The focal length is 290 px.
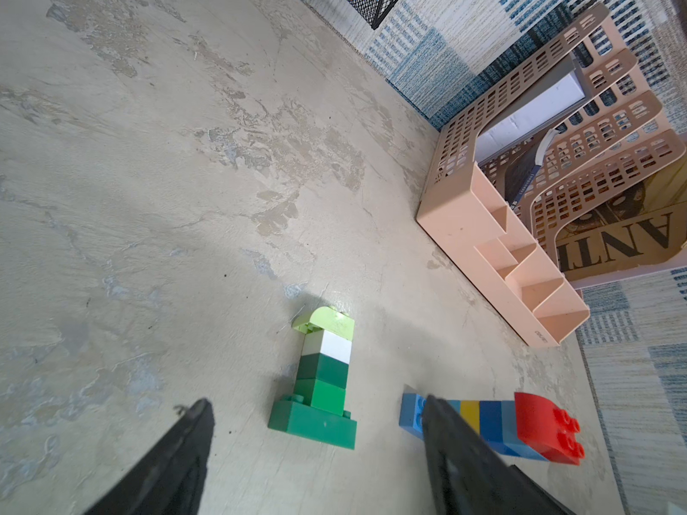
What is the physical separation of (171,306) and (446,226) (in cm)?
36.2

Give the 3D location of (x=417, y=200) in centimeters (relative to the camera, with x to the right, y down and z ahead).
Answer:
(11.9, -8.8, 47.8)

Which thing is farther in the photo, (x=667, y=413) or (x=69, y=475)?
(x=667, y=413)

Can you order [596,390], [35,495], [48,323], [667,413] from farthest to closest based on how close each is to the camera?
1. [596,390]
2. [667,413]
3. [48,323]
4. [35,495]

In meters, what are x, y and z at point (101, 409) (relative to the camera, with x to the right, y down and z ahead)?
(-0.145, 0.086, 0.165)

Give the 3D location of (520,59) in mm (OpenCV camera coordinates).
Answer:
(320, -337, 537)

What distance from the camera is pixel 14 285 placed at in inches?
6.19

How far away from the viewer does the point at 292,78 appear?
383 mm

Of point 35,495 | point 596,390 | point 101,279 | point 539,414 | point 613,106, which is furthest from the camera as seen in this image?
point 596,390

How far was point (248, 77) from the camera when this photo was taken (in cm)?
33.1

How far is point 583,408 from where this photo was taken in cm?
60.4

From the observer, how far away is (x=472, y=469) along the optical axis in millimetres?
74

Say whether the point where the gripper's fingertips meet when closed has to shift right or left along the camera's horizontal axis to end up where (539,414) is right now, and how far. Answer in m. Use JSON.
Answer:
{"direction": "right", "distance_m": 0.150}

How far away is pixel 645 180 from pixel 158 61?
0.719 metres

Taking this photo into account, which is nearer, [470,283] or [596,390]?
[470,283]

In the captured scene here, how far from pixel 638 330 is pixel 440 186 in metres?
0.628

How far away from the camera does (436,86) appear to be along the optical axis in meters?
0.584

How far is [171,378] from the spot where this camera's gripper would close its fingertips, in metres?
0.150

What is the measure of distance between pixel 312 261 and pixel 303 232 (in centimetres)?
3.1

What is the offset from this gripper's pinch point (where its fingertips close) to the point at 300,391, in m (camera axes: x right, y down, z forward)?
(-0.029, 0.053, 0.137)

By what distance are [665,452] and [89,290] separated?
3.100 ft

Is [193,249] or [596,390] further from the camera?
[596,390]

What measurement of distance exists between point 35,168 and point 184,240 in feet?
0.333

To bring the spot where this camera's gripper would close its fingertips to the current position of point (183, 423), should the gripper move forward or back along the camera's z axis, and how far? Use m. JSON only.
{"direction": "back", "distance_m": 0.018}

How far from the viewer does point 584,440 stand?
22.04 inches

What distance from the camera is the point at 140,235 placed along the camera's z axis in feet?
0.679

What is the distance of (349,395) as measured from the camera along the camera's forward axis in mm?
276
